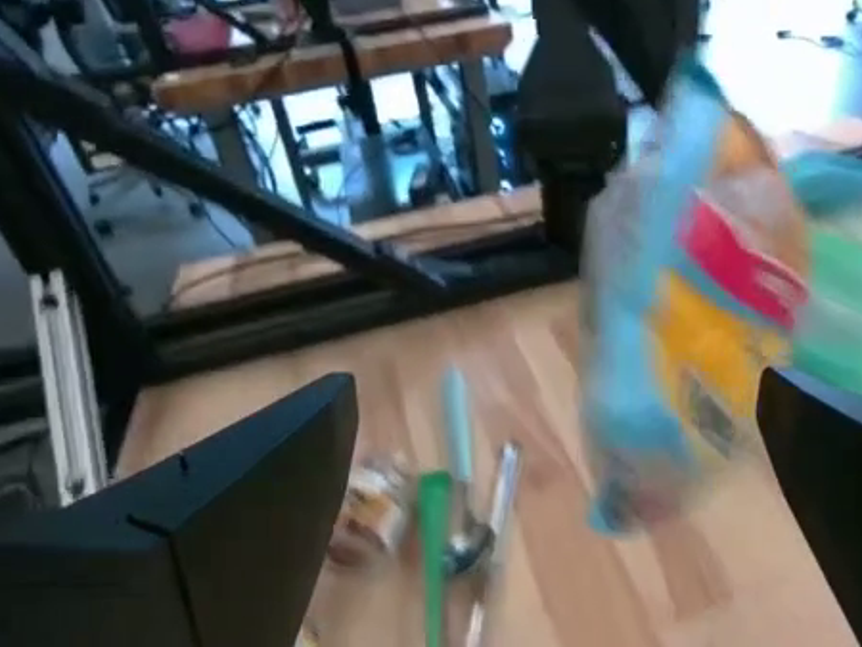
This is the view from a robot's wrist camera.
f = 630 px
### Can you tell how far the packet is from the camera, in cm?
14.7 cm

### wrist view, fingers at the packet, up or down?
up

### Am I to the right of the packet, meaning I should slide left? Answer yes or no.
no

